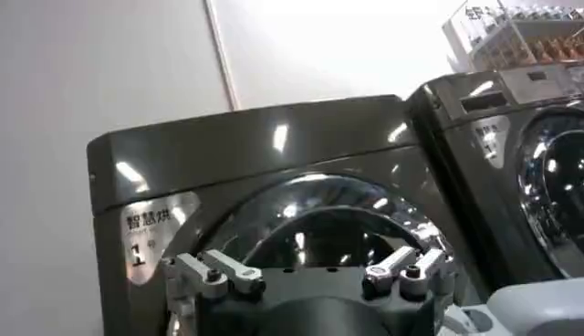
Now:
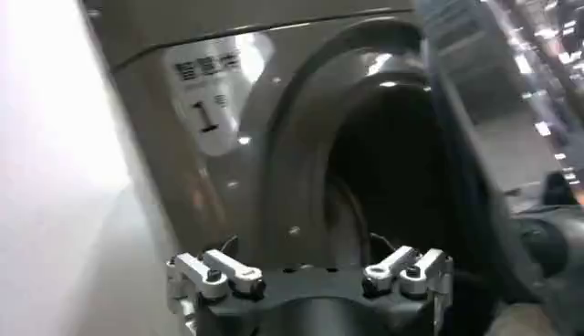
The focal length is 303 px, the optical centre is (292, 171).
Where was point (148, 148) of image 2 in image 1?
[101, 271]
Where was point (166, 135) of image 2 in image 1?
[112, 265]
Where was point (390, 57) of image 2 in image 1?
[299, 205]
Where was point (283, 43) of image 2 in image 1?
[206, 199]
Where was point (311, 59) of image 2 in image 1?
[228, 210]
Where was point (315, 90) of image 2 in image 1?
[226, 234]
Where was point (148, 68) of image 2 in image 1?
[111, 219]
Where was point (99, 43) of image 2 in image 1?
[90, 197]
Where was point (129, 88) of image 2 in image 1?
[99, 230]
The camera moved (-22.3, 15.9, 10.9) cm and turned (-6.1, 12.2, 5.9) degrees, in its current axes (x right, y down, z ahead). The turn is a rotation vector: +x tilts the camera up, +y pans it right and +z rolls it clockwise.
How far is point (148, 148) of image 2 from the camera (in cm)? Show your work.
Same point in image 1: (101, 271)
Lens distortion: small
With the camera's turn undone = (101, 271) rotated by (6.1, -12.2, -5.9) degrees = (17, 275)
Parallax in x = 17 - 148 = -131 px
Pixels from centre = 17 - 292 = -275 px
Depth = (focal length · move right - pixels from centre · move ahead) / parallax = (303 · (-22.3) - (-275) · 10.9) / (-131) = (-6756.9 - (-2997.5)) / (-131) = -3759.4 / (-131) = 28.7 cm
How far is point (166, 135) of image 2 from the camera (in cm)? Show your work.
Same point in image 1: (112, 265)
Lens distortion: small
With the camera's turn undone = (112, 265) rotated by (6.1, -12.2, -5.9) degrees = (30, 267)
Parallax in x = 30 - 166 = -136 px
Pixels from centre = 30 - 292 = -262 px
Depth = (focal length · move right - pixels from centre · move ahead) / parallax = (303 · (-22.3) - (-262) · 10.9) / (-136) = (-6756.9 - (-2855.8)) / (-136) = -3901.1 / (-136) = 28.7 cm
